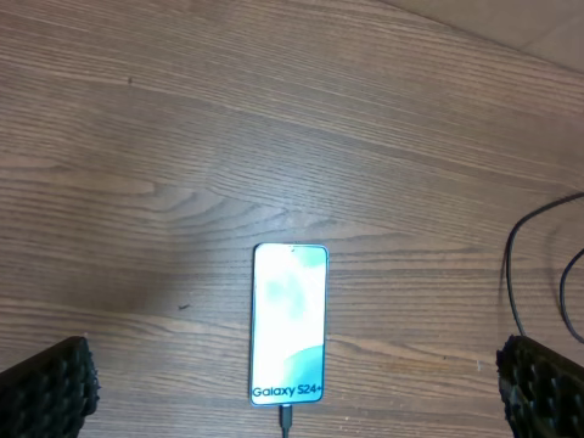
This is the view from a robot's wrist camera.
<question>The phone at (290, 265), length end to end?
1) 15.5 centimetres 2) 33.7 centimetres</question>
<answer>1)</answer>
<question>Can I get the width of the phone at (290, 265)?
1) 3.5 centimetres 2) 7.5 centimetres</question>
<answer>2)</answer>
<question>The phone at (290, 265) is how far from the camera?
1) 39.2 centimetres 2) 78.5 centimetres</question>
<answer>1)</answer>
